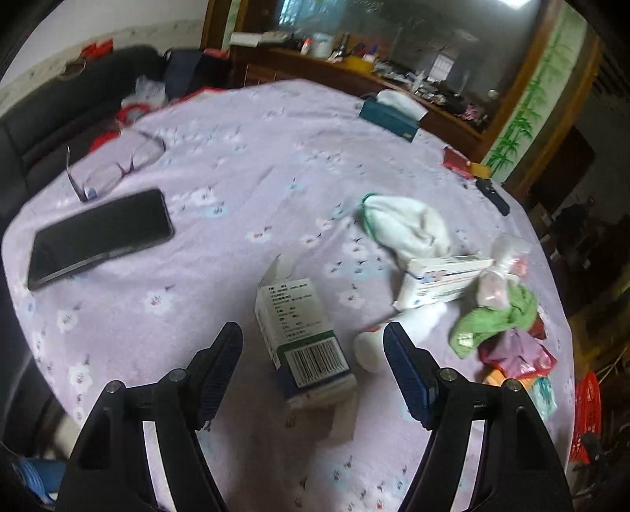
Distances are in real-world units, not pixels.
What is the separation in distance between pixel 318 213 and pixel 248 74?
3.621 feet

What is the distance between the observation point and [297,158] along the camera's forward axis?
0.31 meters

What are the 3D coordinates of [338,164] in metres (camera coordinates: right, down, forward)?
(0.035, -0.140, 0.326)

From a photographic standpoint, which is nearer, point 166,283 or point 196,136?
point 166,283

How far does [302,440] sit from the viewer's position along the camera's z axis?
0.396 feet

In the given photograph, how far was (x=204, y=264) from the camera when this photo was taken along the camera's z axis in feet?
0.59

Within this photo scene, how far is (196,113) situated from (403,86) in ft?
2.59

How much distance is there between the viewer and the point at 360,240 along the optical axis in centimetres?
24.3

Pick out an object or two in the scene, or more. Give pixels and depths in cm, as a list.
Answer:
- carton (301, 335): 13.3 cm

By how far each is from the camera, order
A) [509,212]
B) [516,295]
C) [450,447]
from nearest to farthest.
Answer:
[450,447], [516,295], [509,212]

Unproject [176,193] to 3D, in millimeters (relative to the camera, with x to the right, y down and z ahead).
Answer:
(-142, -72, 216)

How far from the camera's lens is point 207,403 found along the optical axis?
67 mm

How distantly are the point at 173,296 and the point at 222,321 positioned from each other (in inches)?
1.69

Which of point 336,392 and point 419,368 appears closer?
point 419,368

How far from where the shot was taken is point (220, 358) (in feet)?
0.27

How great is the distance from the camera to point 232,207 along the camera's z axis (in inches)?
8.86

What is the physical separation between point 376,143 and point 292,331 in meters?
0.42

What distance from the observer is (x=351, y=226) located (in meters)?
0.25
